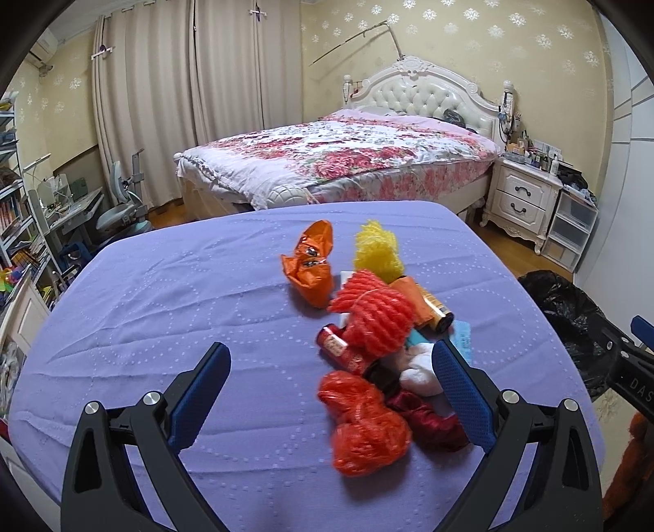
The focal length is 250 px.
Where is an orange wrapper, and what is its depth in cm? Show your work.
Location: (310, 264)
Edges: (281, 265), (329, 264)
Apparent span = √((329 − 281)² + (265 − 264)²) = 48 px
Real span ≈ 4.9 cm
Depth = focal length × real span ÷ apparent span = 250 × 4.9 ÷ 48 = 25.5 cm
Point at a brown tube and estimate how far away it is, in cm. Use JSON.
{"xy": [435, 309], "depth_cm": 20.9}
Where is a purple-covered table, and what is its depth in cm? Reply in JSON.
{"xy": [164, 295], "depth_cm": 27.1}
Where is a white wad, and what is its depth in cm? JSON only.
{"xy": [419, 370], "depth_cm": 15.3}
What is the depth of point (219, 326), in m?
0.231
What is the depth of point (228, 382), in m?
0.183
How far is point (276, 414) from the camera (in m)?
0.163
